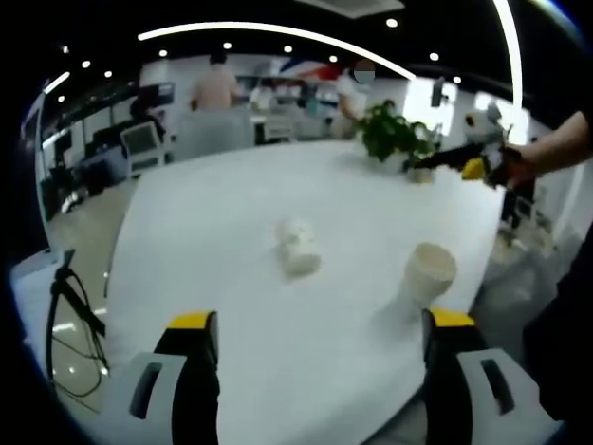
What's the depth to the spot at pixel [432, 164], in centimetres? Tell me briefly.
About 27.9cm from the camera.

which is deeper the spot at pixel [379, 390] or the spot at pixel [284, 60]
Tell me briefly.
The spot at pixel [284, 60], I'd say.

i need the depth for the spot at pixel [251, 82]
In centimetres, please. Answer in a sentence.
The camera is 396.7cm from the spot at pixel [251, 82].

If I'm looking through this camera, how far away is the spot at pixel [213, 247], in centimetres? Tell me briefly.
38.8cm.

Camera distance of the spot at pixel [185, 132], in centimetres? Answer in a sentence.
I'd estimate 90.1cm.

